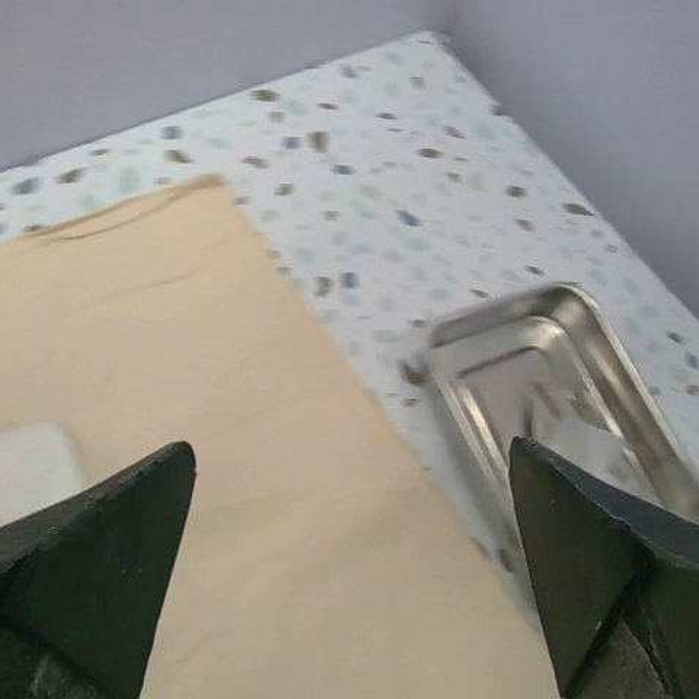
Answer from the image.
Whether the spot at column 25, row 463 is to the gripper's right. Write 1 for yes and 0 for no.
0
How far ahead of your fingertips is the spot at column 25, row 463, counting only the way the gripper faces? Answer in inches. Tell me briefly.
Approximately 3.7 in.
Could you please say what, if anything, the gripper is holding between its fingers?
The gripper is open and isn't holding anything between its fingers.
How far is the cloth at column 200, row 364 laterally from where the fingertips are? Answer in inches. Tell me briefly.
For the cloth at column 200, row 364: 4.7 in left.
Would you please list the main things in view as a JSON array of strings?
["metal tray", "pale item in the tray", "beige sheet", "white object at the left edge", "speckled surface", "two dark gripper fingers"]
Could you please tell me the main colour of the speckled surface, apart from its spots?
White or very pale
